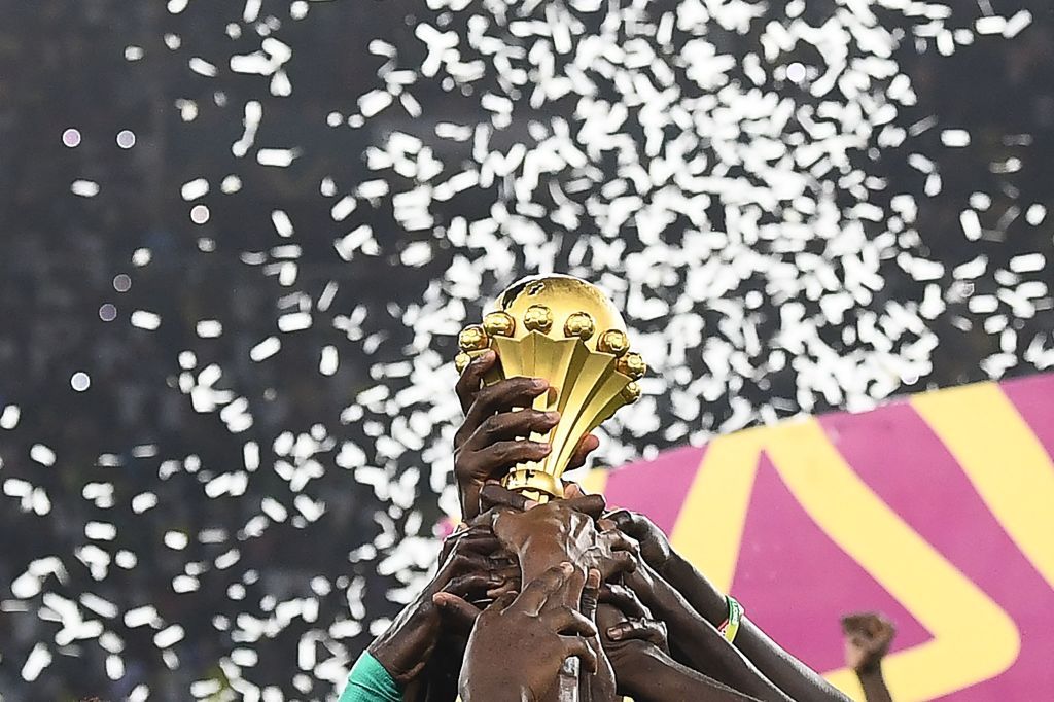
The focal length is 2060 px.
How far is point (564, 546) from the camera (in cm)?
254.5
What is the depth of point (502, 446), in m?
2.746
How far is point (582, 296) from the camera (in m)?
2.810
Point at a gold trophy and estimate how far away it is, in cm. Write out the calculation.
Location: (558, 356)
Endpoints: (552, 274), (562, 495)
Size in the image = sqrt((562 - 552)^2 + (495 - 274)^2) = 221 px
True size: about 30.0 cm
Depth = focal length * true size / size in the image = 2060 * 30.0 / 221 = 279.6 cm
